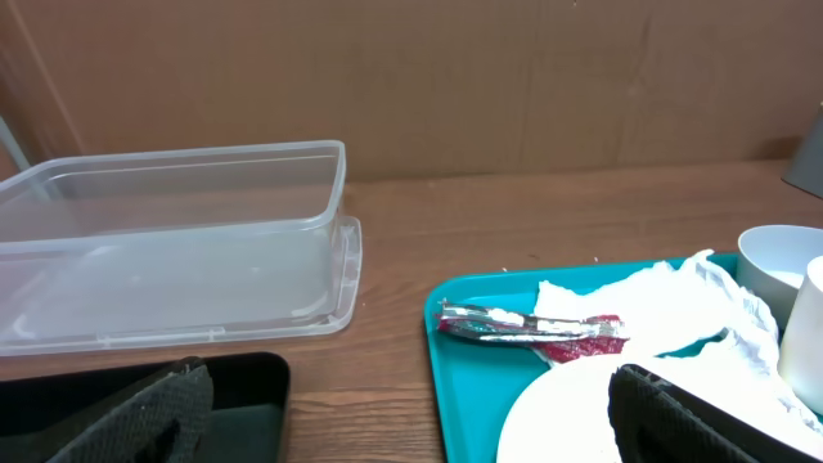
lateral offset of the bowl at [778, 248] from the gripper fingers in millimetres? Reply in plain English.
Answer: For the bowl: 322 mm right.
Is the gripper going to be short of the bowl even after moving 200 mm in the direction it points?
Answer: yes
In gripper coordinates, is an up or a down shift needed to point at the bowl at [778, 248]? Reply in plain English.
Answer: Go down.
